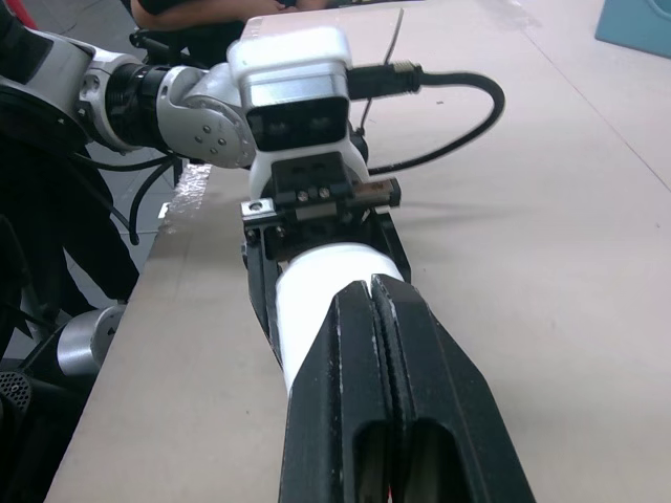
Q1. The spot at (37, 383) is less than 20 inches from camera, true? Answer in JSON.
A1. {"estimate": true}

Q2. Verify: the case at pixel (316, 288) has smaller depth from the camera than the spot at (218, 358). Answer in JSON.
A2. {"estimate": true}

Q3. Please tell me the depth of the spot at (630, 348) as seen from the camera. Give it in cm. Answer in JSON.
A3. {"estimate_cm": 21.4}

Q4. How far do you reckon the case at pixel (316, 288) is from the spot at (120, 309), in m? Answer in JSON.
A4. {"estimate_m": 0.347}

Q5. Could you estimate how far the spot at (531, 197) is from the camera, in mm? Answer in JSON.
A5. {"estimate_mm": 307}

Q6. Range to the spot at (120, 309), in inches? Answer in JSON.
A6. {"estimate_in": 15.9}

